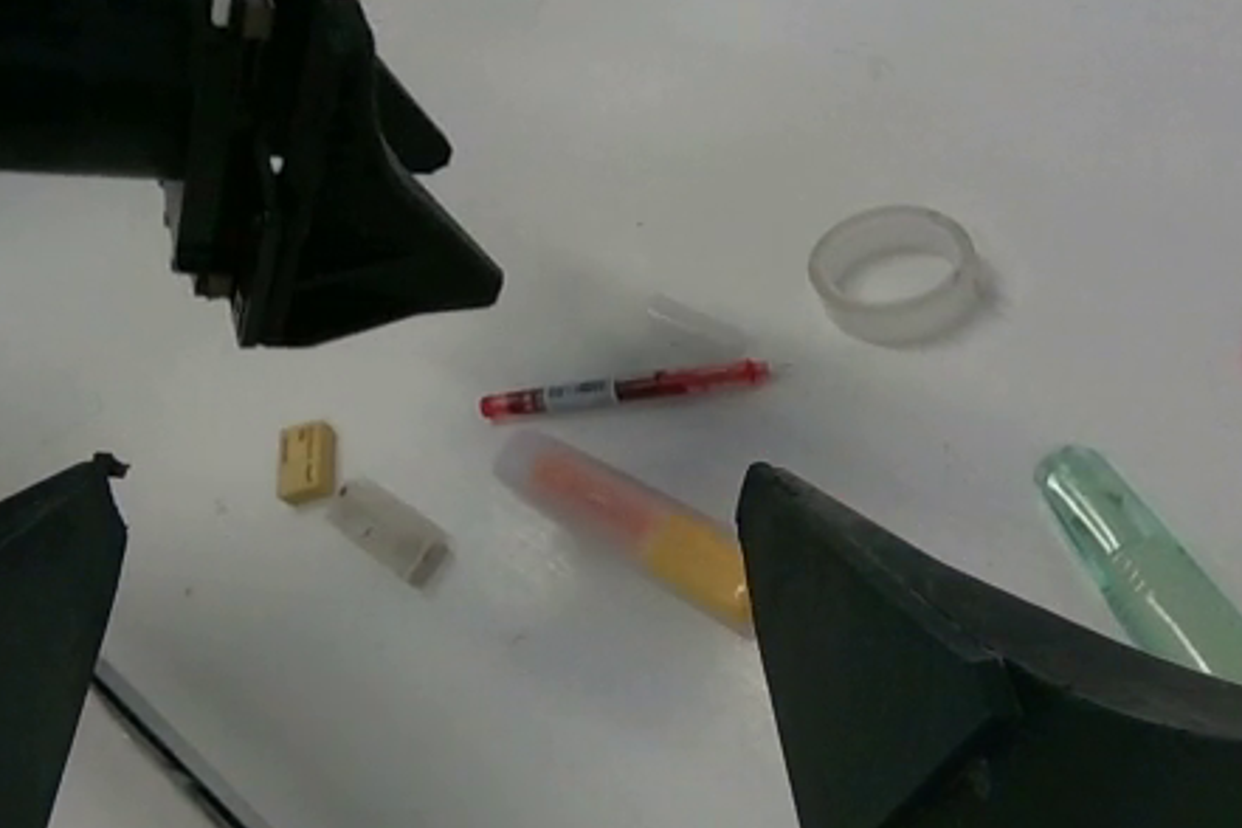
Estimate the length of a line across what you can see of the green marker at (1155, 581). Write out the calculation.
Physical size: about 2.7 cm
Endpoints: (1116, 615), (1189, 553)
Size in the image = sqrt((1189 - 1116)^2 + (615 - 553)^2) = 96 px
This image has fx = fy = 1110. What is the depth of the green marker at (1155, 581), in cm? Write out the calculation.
Depth = focal length * physical size / size in the image = 1110 * 2.7 / 96 = 31.2 cm
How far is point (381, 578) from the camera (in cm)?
44.0
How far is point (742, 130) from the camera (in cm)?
46.3
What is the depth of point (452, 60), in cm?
57.0
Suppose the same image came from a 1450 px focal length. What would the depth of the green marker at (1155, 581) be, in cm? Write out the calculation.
Depth = focal length * physical size / size in the image = 1450 * 2.7 / 96 = 40.8 cm
